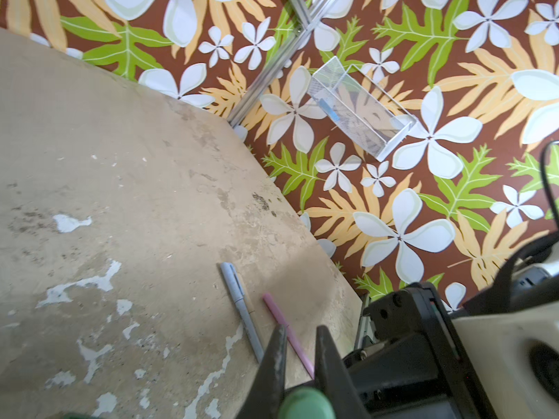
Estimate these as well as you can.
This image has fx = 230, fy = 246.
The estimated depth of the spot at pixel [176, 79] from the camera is 0.63 metres.
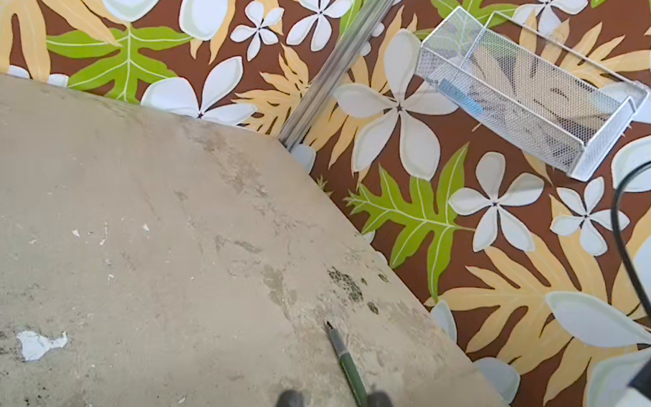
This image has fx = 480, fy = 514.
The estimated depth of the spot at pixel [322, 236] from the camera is 0.71 metres.
